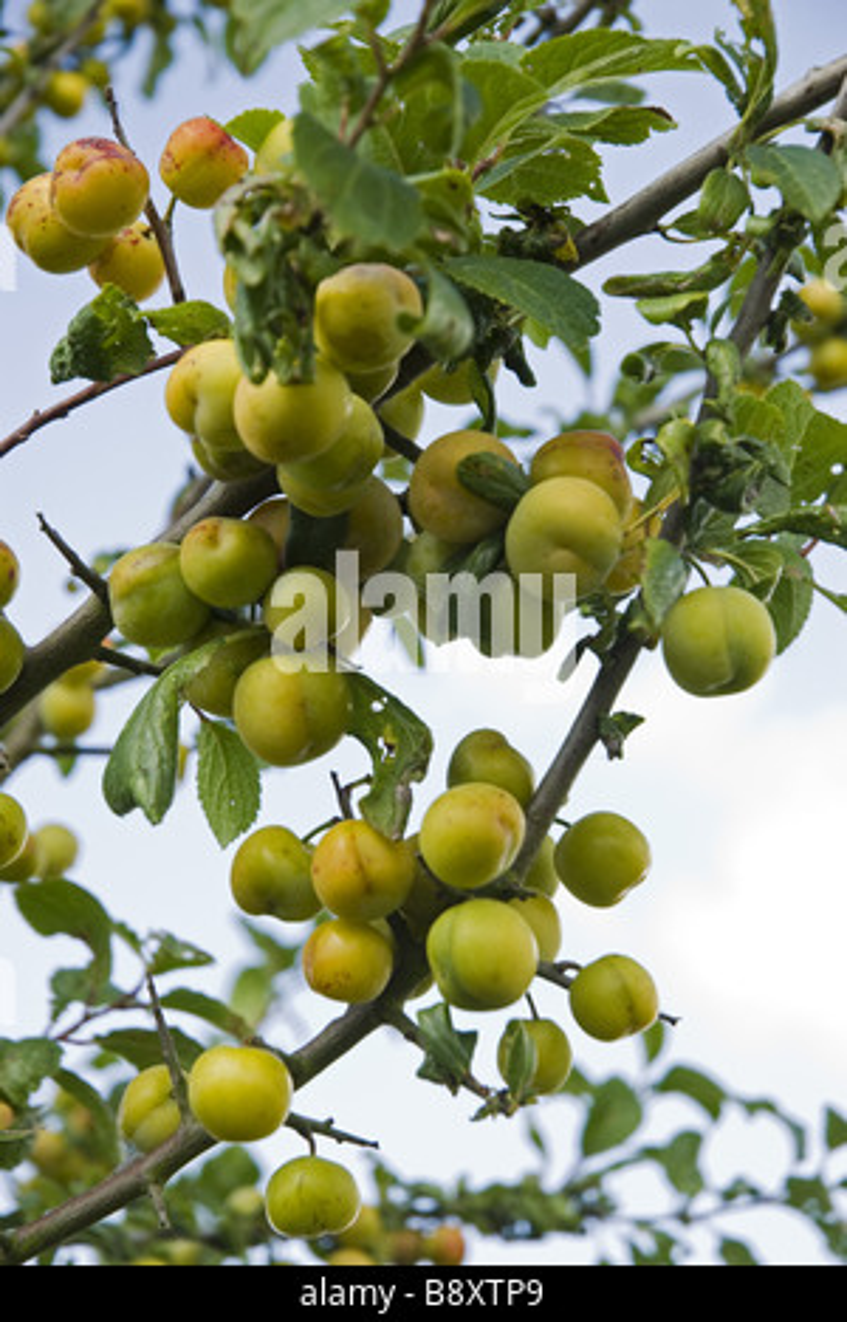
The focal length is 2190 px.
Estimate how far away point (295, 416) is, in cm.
48.3
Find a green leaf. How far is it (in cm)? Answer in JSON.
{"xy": [153, 744], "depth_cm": 54.8}
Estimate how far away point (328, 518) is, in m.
0.535
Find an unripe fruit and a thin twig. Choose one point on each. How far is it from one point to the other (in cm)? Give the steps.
Unripe fruit: pixel (563, 535), depth ≈ 51.1 cm
Thin twig: pixel (151, 213), depth ≈ 59.3 cm
Offset across the image ≈ 14.1 cm
Depth offset = 59.3 − 51.1 = 8.2 cm
Distance = √(offset across the image² + depth offset²) = √(14.1² + 8.2²) = 16.3 cm
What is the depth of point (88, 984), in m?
0.784
